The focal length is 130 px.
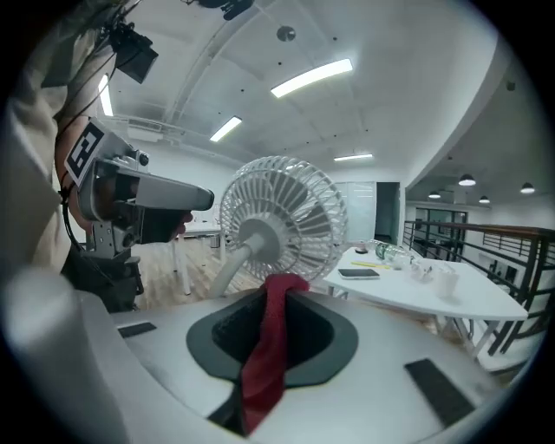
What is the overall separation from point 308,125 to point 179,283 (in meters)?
4.573

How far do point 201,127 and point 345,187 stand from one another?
529.4 centimetres

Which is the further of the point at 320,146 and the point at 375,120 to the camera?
the point at 320,146

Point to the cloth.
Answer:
(265, 355)

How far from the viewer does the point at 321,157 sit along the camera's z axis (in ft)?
15.961

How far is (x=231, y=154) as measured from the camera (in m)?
4.147

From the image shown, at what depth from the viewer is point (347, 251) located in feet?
2.322

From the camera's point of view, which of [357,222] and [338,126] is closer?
[338,126]

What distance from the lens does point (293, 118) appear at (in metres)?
2.993

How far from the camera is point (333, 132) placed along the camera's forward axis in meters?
3.377

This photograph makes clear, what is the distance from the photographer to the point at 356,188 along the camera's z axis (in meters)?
4.225

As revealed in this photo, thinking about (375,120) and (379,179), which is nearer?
(375,120)

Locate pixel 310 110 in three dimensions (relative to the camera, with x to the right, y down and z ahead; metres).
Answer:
(0.845, -2.697, 2.615)

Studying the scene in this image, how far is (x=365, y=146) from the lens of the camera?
3599 mm

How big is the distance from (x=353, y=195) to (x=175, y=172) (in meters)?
5.967

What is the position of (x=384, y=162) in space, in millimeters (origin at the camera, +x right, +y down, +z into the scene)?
(3644, -1931, 3458)

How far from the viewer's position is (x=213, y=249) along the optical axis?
2992 mm

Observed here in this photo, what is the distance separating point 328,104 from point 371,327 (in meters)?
3.722
